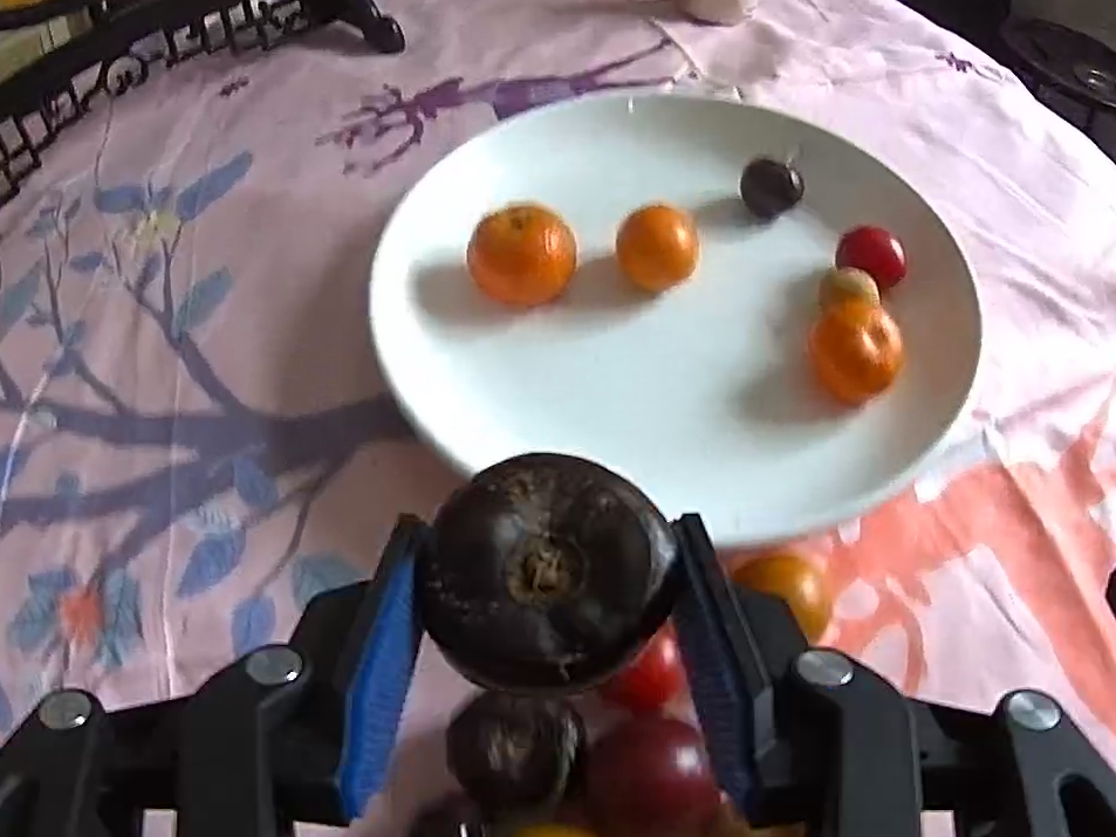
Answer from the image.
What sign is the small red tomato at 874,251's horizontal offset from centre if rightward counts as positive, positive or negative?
positive
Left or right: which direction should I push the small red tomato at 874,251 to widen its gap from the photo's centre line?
right
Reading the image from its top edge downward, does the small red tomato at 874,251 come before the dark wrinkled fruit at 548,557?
yes
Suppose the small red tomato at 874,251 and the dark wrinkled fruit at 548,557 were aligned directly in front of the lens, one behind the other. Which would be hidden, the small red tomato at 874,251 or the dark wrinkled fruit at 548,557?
the small red tomato
